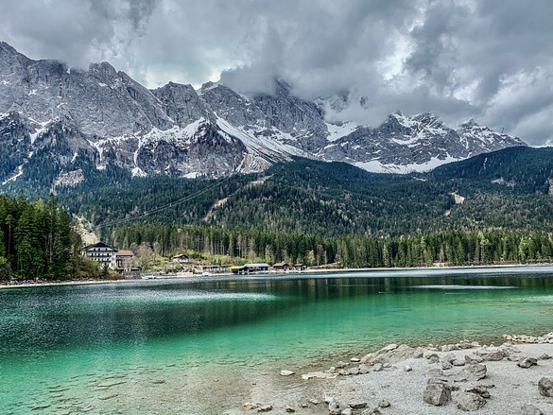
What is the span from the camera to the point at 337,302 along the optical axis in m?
61.9

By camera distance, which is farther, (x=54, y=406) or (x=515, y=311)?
(x=515, y=311)

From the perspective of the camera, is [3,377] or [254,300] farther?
[254,300]

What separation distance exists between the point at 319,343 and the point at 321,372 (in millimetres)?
9172

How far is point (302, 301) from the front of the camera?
216 feet

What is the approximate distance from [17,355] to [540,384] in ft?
107

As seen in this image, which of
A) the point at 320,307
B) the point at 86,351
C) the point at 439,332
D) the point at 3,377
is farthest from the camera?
the point at 320,307

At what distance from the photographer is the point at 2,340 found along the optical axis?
35.8 metres

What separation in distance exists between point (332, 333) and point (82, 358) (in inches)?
802

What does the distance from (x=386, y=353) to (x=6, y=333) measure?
111ft

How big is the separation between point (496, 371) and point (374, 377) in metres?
6.51

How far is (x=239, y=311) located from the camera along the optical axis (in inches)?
2143

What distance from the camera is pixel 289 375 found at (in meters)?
24.3

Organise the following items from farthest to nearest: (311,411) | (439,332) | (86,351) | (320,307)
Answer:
(320,307) > (439,332) > (86,351) > (311,411)

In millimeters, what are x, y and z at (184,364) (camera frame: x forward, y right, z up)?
(27742, -5948, -10213)

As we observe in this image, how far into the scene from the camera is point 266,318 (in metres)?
47.9

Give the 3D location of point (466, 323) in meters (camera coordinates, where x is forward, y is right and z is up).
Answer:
(41.98, 18.68, -11.47)

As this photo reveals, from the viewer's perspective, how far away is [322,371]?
25.6 metres

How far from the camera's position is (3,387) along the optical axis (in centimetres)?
2340

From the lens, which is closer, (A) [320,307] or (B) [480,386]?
(B) [480,386]

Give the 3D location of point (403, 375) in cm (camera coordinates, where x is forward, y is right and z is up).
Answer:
(2331, 693, -922)

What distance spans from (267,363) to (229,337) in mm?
10307

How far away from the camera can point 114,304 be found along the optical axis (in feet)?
205
